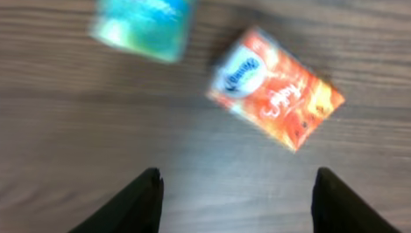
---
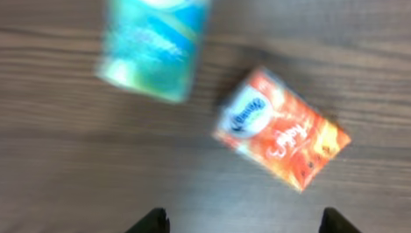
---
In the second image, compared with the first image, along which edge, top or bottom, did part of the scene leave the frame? bottom
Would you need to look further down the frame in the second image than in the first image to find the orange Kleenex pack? yes
